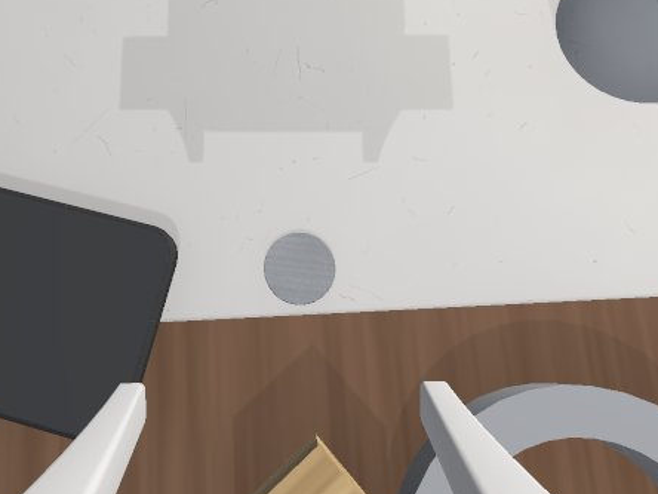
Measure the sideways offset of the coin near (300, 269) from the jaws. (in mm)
That's 7 millimeters to the right.

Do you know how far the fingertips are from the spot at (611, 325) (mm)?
I estimate 143 millimeters.

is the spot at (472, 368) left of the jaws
No

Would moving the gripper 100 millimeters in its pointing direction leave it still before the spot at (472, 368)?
No

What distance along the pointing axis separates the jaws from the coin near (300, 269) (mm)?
Roughly 100 millimeters ahead of the tips.

